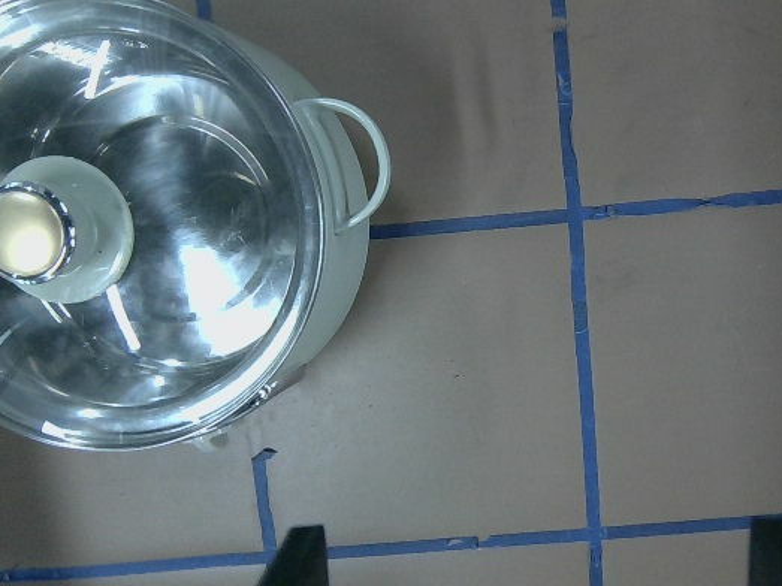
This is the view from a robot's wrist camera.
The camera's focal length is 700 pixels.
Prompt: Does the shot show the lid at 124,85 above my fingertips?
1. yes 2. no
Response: 1. yes

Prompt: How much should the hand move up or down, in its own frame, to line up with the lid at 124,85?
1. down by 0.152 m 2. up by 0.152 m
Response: 2. up by 0.152 m

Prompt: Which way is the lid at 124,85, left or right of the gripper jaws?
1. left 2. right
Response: 1. left

